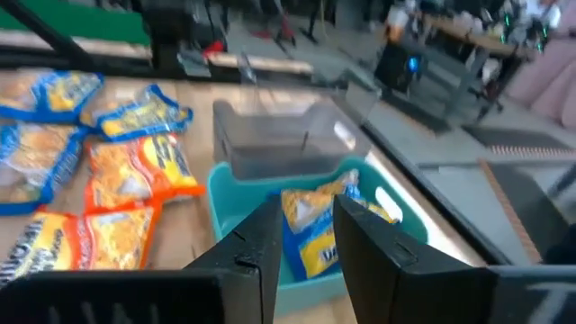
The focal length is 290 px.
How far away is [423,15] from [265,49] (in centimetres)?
183.7

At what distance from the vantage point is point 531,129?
11.408ft

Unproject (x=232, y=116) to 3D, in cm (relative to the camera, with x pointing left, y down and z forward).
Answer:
(7.4, -6.1, 40.0)

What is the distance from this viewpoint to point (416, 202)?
0.453m

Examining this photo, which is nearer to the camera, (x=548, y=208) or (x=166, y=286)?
(x=166, y=286)

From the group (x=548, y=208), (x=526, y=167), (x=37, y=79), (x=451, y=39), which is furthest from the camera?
(x=451, y=39)

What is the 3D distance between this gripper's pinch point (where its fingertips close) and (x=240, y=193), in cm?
22.1

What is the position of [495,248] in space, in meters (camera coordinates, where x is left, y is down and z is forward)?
(-0.278, 0.116, 0.394)

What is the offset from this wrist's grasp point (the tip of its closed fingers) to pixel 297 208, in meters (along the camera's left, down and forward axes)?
(0.000, 0.031, 0.213)

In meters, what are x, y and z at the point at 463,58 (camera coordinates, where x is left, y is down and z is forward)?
(-1.820, -1.069, 3.048)

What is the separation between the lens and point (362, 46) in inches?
186.47

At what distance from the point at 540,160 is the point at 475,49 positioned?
1.234 metres

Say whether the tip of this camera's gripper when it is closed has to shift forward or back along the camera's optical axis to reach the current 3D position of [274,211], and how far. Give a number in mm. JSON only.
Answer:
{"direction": "back", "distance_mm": 19}

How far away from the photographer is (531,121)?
12.115 ft

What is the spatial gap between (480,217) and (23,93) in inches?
87.71

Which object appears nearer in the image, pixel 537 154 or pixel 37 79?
pixel 37 79

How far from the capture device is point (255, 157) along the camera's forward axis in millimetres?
328

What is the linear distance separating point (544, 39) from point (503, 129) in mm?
937

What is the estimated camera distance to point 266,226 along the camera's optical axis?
80mm

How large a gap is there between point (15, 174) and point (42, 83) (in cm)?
19.9

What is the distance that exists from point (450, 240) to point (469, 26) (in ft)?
10.395

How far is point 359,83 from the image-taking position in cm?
54.6

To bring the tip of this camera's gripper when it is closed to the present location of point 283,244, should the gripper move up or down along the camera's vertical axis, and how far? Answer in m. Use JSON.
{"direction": "down", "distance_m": 0.069}

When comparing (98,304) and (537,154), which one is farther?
(537,154)

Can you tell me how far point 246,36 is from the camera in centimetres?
392.8

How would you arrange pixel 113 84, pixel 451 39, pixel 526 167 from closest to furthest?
pixel 113 84, pixel 526 167, pixel 451 39

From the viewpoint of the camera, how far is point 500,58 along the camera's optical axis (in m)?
3.015
